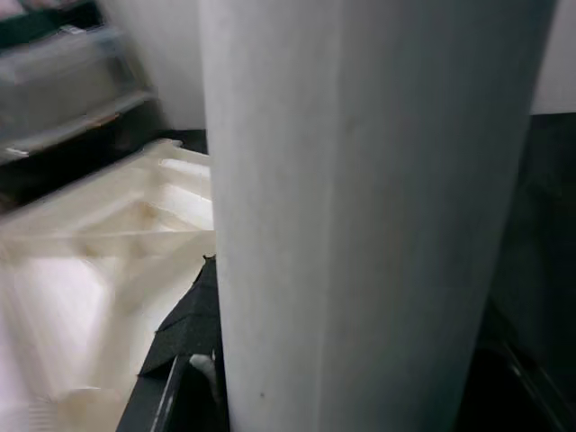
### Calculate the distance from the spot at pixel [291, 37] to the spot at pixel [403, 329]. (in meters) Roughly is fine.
0.05

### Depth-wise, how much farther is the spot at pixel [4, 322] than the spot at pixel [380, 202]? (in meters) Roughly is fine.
0.26

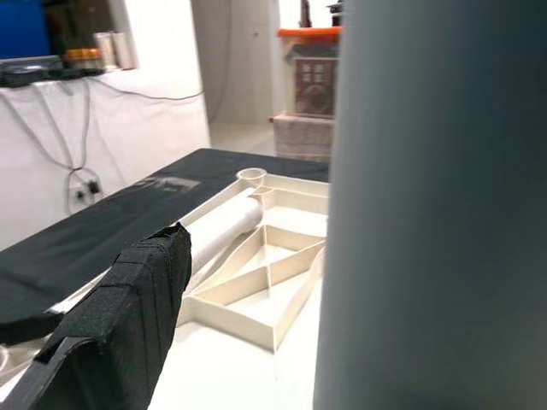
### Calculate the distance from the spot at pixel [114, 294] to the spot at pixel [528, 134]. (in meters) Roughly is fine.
0.09

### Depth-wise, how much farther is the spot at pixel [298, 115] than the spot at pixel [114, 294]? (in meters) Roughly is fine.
1.06

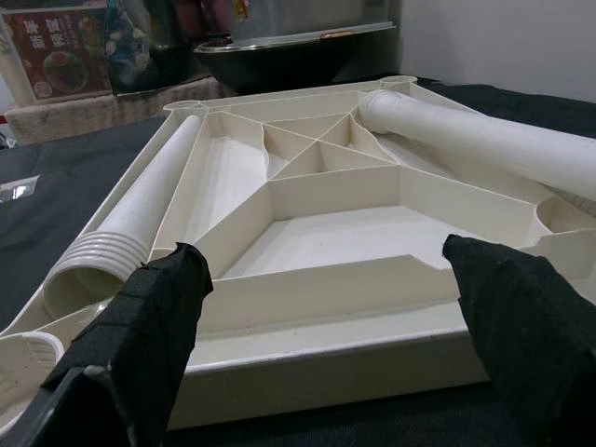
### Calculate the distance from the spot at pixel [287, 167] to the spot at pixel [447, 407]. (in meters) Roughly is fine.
0.20

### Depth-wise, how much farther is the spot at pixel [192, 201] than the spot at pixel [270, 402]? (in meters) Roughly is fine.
0.16

